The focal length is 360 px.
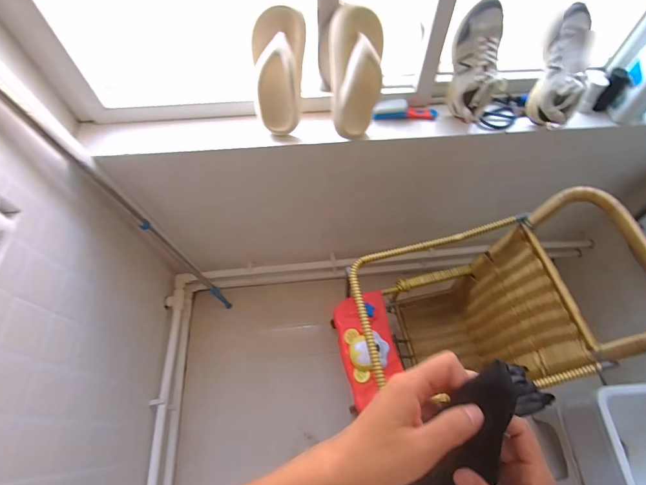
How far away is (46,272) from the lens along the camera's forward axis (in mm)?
730

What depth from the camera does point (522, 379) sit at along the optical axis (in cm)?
71.7

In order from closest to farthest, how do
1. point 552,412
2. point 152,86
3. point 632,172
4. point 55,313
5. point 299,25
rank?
1. point 299,25
2. point 55,313
3. point 152,86
4. point 632,172
5. point 552,412

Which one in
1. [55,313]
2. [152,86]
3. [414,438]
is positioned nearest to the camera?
[414,438]

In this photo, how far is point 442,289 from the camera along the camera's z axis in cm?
119.3

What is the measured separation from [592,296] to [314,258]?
3.476 feet

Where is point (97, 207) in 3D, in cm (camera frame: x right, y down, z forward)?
(-53.9, -9.0, 91.0)

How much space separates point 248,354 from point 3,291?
80.5 centimetres

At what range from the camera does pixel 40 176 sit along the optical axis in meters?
0.72

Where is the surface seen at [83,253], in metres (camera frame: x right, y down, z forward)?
(-0.528, 0.019, 0.848)

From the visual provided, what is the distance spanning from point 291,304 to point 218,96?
80.2 centimetres

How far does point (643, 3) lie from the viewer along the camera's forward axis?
73.7 centimetres

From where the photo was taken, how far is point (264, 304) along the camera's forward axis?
56.14 inches

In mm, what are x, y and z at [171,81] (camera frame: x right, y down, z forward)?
(-350, -377, 844)

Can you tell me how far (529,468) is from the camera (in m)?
0.29

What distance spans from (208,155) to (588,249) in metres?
1.39

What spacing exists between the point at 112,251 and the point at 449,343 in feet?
3.18

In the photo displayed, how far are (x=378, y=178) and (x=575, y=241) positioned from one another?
0.85 meters

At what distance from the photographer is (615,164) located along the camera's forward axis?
3.259ft

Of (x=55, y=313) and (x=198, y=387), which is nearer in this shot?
(x=55, y=313)

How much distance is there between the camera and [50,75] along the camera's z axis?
74.0 centimetres

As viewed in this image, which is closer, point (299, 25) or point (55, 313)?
point (299, 25)

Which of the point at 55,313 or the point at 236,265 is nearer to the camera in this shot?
the point at 55,313
